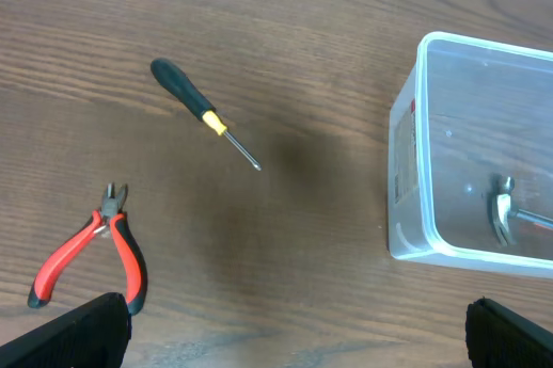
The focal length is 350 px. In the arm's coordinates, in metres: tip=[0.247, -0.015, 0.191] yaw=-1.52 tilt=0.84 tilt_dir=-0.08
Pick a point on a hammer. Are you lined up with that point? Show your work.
Hammer: at (504, 208)
Where the gripper would land if lowered straight down: (260, 322)
Error right in the picture: about 0.234 m
Error up in the picture: about 0.108 m
Picture right, in the arm's axes = (cos(yaw), sin(yaw)) = (cos(-1.52), sin(-1.52)) = (0.051, -0.999)
Picture up, in the arm's axes = (-sin(yaw), cos(yaw)) = (0.999, 0.051)
Move = error right * picture right + error up * picture up = 0.234 * (0.051, -0.999) + 0.108 * (0.999, 0.051) = (0.120, -0.228) m
New position = tip + move = (0.247, -0.015) + (0.120, -0.228) = (0.367, -0.243) m
Distance to move = sqrt(0.120^2 + (-0.228)^2) = 0.258 m
Lined up (within 0.02 m)? 0.258 >= 0.02, so no
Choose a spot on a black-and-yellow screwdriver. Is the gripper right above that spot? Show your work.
Black-and-yellow screwdriver: at (172, 78)
Where the gripper would land if lowered straight down: (260, 322)
Error right in the picture: about -0.098 m
Error up in the picture: about 0.221 m
Picture right, in the arm's axes = (cos(yaw), sin(yaw)) = (cos(-1.52), sin(-1.52)) = (0.051, -0.999)
Picture up, in the arm's axes = (-sin(yaw), cos(yaw)) = (0.999, 0.051)
Move = error right * picture right + error up * picture up = -0.098 * (0.051, -0.999) + 0.221 * (0.999, 0.051) = (0.216, 0.109) m
New position = tip + move = (0.247, -0.015) + (0.216, 0.109) = (0.463, 0.094) m
Distance to move = sqrt(0.216^2 + 0.109^2) = 0.242 m
Lined up (within 0.02 m)? 0.242 >= 0.02, so no
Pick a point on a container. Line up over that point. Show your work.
Container: at (518, 112)
Where the gripper would land if lowered straight down: (260, 322)
Error right in the picture: about 0.263 m
Error up in the picture: about 0.214 m
Picture right, in the arm's axes = (cos(yaw), sin(yaw)) = (cos(-1.52), sin(-1.52)) = (0.051, -0.999)
Picture up, in the arm's axes = (-sin(yaw), cos(yaw)) = (0.999, 0.051)
Move = error right * picture right + error up * picture up = 0.263 * (0.051, -0.999) + 0.214 * (0.999, 0.051) = (0.227, -0.252) m
New position = tip + move = (0.247, -0.015) + (0.227, -0.252) = (0.474, -0.267) m
Distance to move = sqrt(0.227^2 + (-0.252)^2) = 0.339 m
Already lined up (within 0.02 m)? 0.339 >= 0.02, so no
